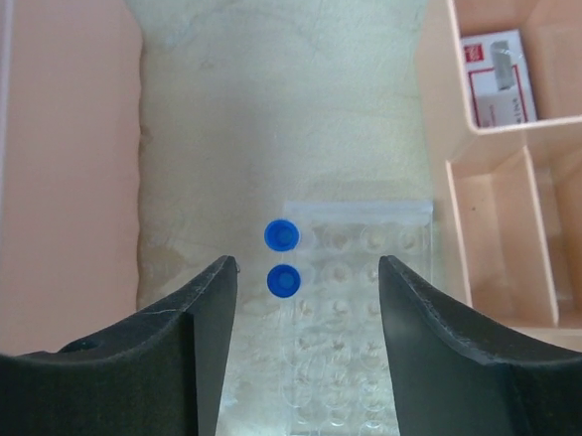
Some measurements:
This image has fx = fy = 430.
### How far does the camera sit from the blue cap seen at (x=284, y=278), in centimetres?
16.5 centimetres or so.

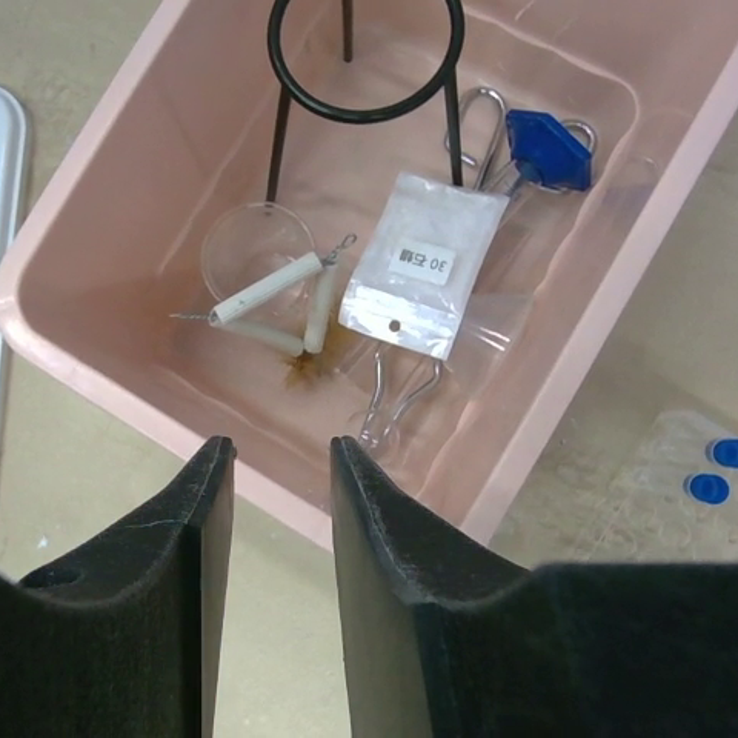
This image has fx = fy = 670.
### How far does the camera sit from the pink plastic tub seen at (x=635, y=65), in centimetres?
33.2 centimetres or so.

